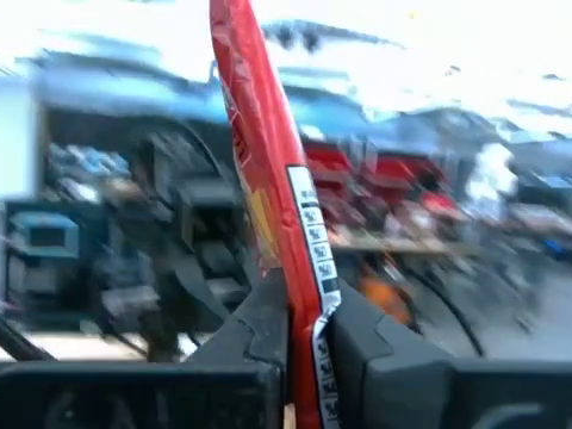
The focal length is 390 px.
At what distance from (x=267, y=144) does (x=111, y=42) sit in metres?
4.354

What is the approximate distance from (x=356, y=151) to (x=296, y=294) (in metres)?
4.323

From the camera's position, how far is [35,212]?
211.5 cm

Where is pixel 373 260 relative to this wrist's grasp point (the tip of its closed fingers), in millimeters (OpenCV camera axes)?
(688, 348, 3039)

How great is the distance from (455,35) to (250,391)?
471.4 centimetres

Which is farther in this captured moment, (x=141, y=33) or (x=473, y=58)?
(x=473, y=58)

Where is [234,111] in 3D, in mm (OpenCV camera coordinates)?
(-13, -25, 95)

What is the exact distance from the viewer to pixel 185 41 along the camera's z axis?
3.763 m

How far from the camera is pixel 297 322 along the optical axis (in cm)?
8.3

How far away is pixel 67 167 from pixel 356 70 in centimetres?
317.2

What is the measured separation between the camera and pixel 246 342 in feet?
0.207

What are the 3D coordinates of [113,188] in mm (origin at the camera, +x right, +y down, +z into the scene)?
(-1027, -153, 2217)

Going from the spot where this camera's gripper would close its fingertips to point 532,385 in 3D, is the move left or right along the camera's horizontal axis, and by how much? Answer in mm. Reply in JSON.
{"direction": "right", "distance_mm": 21}

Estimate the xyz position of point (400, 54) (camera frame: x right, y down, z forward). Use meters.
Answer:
(1.207, -1.699, 4.203)

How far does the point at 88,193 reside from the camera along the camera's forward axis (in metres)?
2.185

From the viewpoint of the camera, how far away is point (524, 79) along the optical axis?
13.767 feet

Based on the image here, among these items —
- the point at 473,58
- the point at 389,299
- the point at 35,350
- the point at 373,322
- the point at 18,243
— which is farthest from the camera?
the point at 473,58

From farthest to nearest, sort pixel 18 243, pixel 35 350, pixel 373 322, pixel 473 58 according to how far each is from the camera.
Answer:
1. pixel 473 58
2. pixel 18 243
3. pixel 35 350
4. pixel 373 322

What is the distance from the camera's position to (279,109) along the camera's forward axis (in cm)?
9.0

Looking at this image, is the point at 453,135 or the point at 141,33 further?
the point at 453,135

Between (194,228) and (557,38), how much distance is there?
4982mm

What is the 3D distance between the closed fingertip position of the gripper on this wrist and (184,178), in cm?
27.4

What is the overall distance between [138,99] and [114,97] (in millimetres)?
238

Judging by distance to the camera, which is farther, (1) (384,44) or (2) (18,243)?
(1) (384,44)

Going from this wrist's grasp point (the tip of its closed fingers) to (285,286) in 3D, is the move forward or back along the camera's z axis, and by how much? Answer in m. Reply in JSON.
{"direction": "back", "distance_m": 0.021}

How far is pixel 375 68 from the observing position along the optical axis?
423.1 cm

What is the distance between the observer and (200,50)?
3817 millimetres
